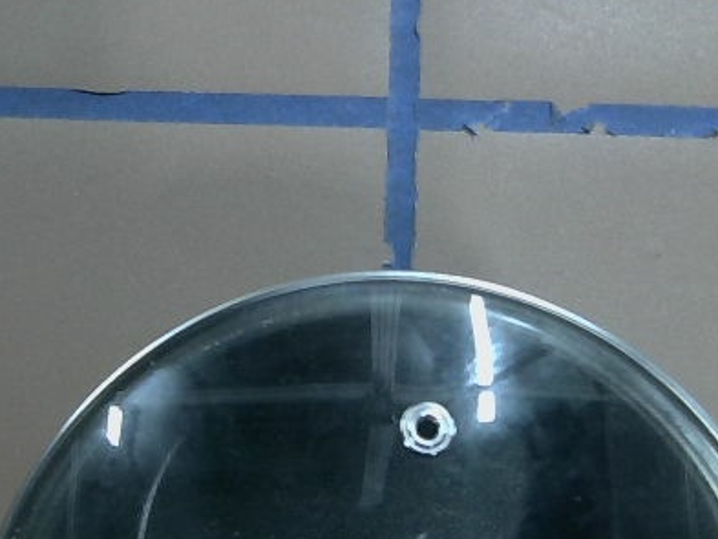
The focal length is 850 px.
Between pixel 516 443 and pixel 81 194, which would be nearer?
pixel 516 443

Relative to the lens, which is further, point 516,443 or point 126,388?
point 516,443

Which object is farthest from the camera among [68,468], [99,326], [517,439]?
[99,326]

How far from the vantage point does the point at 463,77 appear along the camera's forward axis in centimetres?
27.7

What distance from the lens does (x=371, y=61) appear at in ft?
0.910

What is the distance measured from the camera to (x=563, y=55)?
0.278 metres

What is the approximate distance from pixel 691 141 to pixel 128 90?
0.180 m

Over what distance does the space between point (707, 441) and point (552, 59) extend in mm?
131

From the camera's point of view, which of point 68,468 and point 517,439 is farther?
point 517,439

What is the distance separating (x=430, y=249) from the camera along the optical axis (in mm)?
272

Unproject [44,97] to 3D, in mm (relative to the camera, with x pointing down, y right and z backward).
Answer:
(-55, -101, -275)

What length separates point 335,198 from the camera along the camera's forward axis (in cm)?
27.3

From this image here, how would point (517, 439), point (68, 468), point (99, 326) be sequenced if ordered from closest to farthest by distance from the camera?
point (68, 468)
point (517, 439)
point (99, 326)

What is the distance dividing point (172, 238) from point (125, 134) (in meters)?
0.037

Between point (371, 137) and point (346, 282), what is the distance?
8.8cm

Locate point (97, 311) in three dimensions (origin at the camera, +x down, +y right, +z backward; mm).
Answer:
(13, -83, -269)

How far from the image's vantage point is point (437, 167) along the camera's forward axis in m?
0.275

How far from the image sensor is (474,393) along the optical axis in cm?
21.6

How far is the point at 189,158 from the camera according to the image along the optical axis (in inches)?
10.77

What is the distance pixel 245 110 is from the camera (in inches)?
10.84

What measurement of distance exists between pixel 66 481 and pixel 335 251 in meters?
0.113

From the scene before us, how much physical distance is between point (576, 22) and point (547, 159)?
0.147ft

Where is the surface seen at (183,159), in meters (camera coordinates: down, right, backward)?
(-0.035, -0.056, -0.274)
